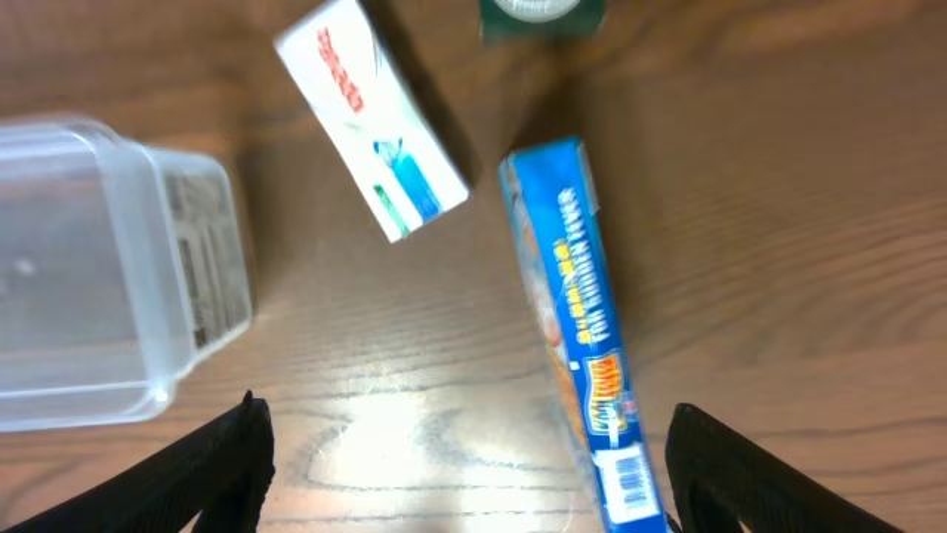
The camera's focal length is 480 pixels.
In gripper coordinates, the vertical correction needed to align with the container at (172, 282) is 2.5 centimetres down.
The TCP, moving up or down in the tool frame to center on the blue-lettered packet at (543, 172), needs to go 2.9 centimetres up.
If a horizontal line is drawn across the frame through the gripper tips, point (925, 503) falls below it.
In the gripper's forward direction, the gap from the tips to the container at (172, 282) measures 12.0 centimetres.
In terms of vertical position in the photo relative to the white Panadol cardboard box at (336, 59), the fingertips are further down.
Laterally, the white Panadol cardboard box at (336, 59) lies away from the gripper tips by 7.0 centimetres to the left.
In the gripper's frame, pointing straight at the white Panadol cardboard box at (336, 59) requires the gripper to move up.
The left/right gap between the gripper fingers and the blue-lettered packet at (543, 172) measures 2.6 centimetres to the right.
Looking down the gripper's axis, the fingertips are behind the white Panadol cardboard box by 19.6 centimetres.
